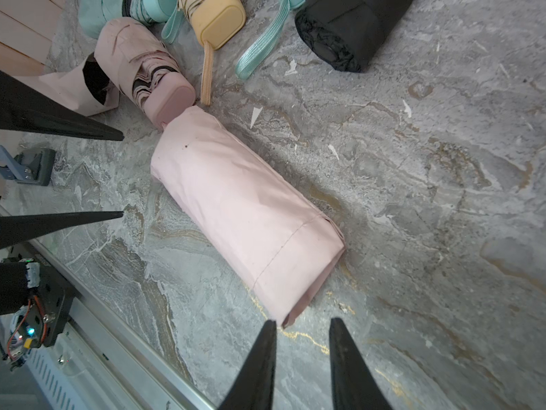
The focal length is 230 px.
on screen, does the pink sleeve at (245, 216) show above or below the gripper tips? above
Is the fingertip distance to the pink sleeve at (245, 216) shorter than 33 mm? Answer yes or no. no
